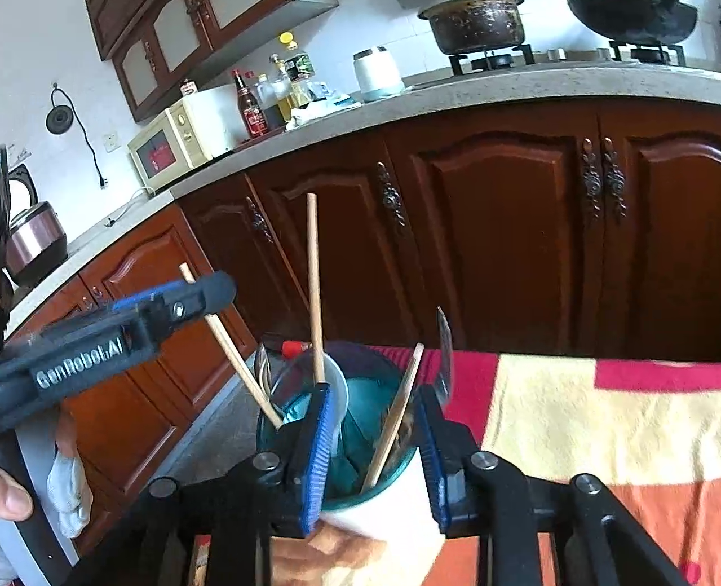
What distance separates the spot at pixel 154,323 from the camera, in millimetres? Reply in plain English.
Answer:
Depth: 117 millimetres.
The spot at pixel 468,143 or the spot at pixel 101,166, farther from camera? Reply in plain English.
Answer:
The spot at pixel 101,166.
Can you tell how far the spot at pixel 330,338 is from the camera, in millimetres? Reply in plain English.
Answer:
I'd say 1135 millimetres.
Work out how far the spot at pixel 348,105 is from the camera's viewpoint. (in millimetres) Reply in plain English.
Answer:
Estimated at 786 millimetres.
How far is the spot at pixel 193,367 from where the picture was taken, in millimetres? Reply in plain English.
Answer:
It's about 1138 millimetres away.
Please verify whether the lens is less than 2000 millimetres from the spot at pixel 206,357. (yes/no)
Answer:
yes
